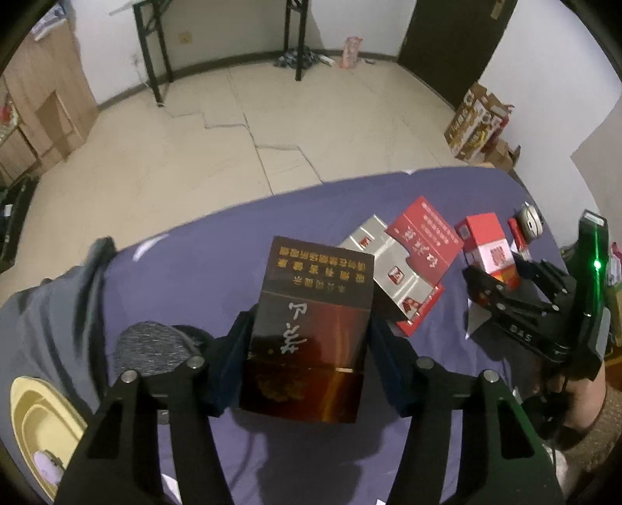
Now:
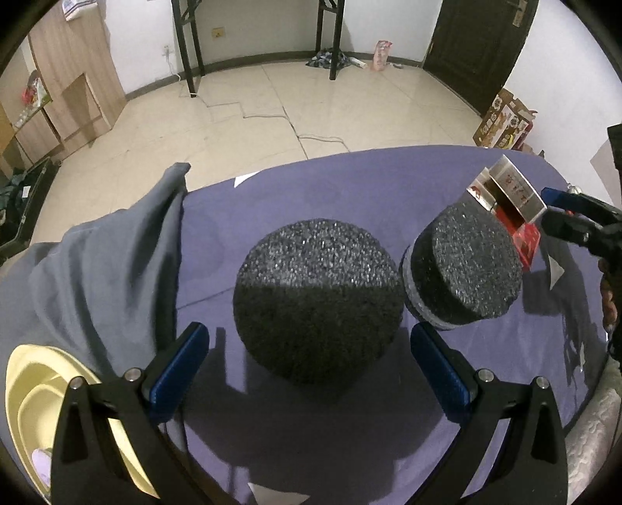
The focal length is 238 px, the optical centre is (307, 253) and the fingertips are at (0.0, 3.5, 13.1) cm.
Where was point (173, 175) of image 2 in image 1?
[95, 252]
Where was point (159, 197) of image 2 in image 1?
[86, 275]
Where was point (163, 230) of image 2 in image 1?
[91, 301]
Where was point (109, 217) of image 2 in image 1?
[61, 282]
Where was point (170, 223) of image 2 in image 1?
[94, 295]
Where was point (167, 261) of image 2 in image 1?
[93, 328]
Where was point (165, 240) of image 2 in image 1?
[92, 310]
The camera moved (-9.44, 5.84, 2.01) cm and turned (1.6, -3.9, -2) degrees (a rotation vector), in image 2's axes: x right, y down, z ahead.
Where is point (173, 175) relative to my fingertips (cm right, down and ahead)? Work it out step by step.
In image 1: (95, 252)
Lens distortion: too large to triangulate
Depth ≈ 16.0 cm
Right of the camera ≈ -10.6 cm
Down from the camera ≈ -6.3 cm
From the fingertips = (right, down, depth) - fingertips = (-10.6, -6.3, 16.0) - (0.0, 3.5, 13.1) = (-10.6, -9.8, 2.9) cm
If I closed now, would that point be between the fingertips? no
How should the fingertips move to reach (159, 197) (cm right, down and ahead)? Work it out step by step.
In image 1: (86, 275)
Lens distortion: too large to triangulate
Depth ≈ 14.7 cm
Right of the camera ≈ -10.8 cm
Down from the camera ≈ -4.1 cm
From the fingertips = (right, down, depth) - fingertips = (-10.8, -4.1, 14.7) - (0.0, 3.5, 13.1) = (-10.8, -7.6, 1.6) cm
If I closed now, would that point be between the fingertips? no
